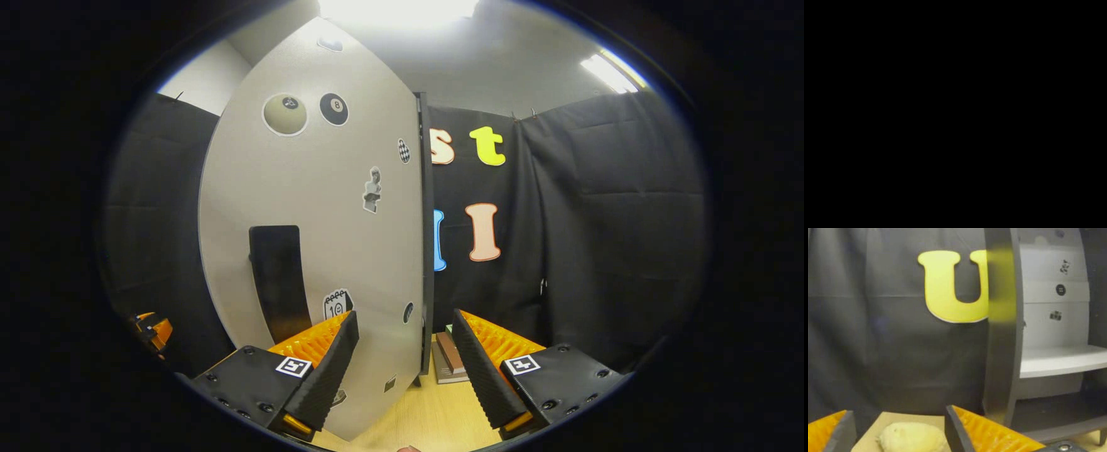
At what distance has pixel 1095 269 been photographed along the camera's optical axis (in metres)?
0.682

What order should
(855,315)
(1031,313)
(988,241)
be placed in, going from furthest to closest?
(855,315), (1031,313), (988,241)

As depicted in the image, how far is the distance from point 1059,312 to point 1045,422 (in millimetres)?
420

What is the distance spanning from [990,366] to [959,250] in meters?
0.557

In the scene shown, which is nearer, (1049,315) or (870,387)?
(1049,315)

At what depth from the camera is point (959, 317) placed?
35.43 inches

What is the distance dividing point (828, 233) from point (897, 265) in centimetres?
38.2

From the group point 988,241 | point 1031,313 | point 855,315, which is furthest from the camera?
point 855,315

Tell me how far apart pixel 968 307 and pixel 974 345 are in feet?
0.566

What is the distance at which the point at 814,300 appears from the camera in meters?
0.829

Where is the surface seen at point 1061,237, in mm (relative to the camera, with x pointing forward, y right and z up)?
(730, 419, 399)

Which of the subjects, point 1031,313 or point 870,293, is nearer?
point 1031,313

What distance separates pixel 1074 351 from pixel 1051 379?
166mm

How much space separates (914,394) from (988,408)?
38.5 centimetres

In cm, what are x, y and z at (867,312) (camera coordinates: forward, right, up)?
(88.6, -37.0, 12.4)

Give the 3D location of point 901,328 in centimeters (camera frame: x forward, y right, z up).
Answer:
(90.5, -22.3, 5.2)

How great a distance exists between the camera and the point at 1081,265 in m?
0.744

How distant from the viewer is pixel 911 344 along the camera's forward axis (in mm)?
917

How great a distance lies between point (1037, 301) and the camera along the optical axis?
75.9 centimetres

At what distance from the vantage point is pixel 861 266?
33.86 inches

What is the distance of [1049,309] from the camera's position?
2.505ft

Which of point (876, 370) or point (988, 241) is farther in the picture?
point (876, 370)

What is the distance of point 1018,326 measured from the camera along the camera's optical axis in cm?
45.9
